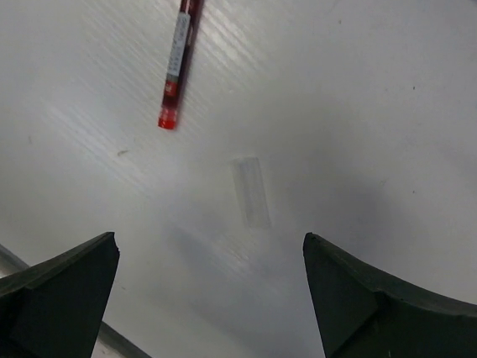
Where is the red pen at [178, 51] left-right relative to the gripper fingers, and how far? Left: 1.7 cm
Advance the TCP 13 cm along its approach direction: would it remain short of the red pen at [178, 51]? No
